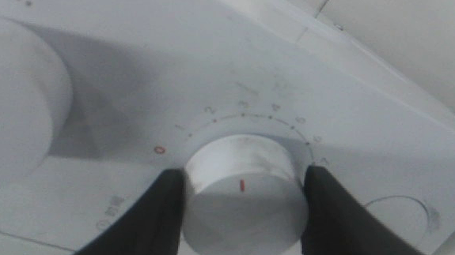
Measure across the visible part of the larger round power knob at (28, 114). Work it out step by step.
Physical size ≈ 3.4 cm
Endpoints: (28, 30), (28, 174)
Size in the image = 174 − 30 = 144 px
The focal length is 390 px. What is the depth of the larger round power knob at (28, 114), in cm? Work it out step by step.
Depth = focal length × physical size / size in the image = 390 × 3.4 / 144 = 9.2 cm
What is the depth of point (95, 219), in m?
0.125
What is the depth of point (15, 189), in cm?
11.5
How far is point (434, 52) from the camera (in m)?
0.227
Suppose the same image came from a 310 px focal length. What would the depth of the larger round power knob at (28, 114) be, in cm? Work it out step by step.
Depth = focal length × physical size / size in the image = 310 × 3.4 / 144 = 7.3 cm
